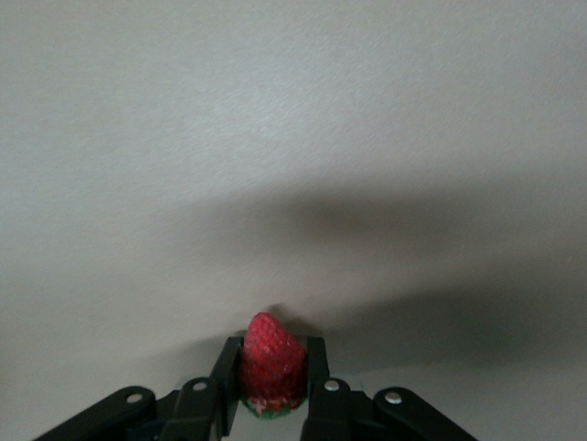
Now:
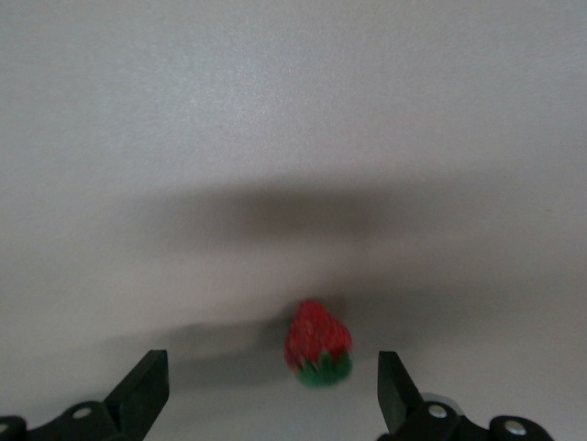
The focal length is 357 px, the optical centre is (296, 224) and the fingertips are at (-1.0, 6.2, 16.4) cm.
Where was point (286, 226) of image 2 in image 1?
[328, 235]
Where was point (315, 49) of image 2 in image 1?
[343, 35]
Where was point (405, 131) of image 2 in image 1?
[457, 116]
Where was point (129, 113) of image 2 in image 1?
[155, 129]
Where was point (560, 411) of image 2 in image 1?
out of view
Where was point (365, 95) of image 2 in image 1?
[405, 79]
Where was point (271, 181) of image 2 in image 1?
[306, 186]
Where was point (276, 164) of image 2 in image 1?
[310, 168]
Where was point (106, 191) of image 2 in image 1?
[139, 211]
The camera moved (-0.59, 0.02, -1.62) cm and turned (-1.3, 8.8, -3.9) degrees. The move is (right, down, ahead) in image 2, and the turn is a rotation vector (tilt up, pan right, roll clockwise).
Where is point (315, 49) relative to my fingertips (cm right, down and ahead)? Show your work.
Match in image 1: (343, 35)
Lens distortion: small
Without the rotation = (343, 35) rotated by (1.3, -8.8, 3.9) degrees = (301, 28)
Shift in y = 28 - 49 = -21 px
Pixels from centre = 28 - 224 = -196 px
Depth = (focal length * move down - pixels from centre * move ahead) / shift = (357 * 0.02 - (-196) * (-1.62)) / (-21) = (7.14 - 317.52) / (-21) = -310.38 / (-21) = 14.8 cm
Right of the camera = (x - centre x) * depth / focal length = (315 - 296) * 14.8 / 357 = 0.8 cm
Down from the camera = (y - centre y) * depth / focal length = (49 - 224) * 14.8 / 357 = -7.3 cm
From the fingertips = (right, down, depth) - fingertips = (0.8, -7.3, 14.8) - (-1.0, 6.2, 16.4) = (1.8, -13.5, -1.6) cm
If I closed now, would that point be between the fingertips? no
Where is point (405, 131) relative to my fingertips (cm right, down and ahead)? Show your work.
Match in image 1: (457, 116)
Lens distortion: small
Without the rotation = (457, 116) rotated by (1.3, -8.8, 3.9) degrees = (402, 122)
Shift in y = 122 - 131 = -9 px, too small to triangulate
Depth ~ 16.6 cm
Right of the camera = (x - centre x) * depth / focal length = (405 - 296) * 16.6 / 357 = 5.1 cm
Down from the camera = (y - centre y) * depth / focal length = (131 - 224) * 16.6 / 357 = -4.3 cm
From the fingertips = (right, down, depth) - fingertips = (5.1, -4.3, 16.6) - (-1.0, 6.2, 16.4) = (6.1, -10.5, 0.2) cm
If I closed now, would that point be between the fingertips? no
